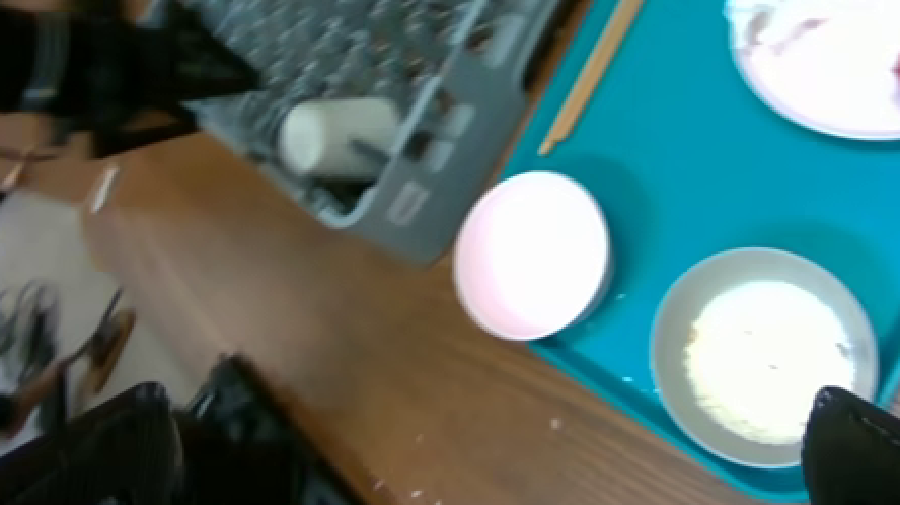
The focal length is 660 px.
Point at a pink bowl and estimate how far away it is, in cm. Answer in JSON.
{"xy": [530, 260], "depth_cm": 49.4}
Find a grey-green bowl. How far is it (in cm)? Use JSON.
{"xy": [746, 264], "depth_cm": 39.9}
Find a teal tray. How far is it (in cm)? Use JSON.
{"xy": [710, 179], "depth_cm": 46.1}
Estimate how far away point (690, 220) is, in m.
0.46
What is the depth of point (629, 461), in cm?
43.3
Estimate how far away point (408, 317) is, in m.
0.57
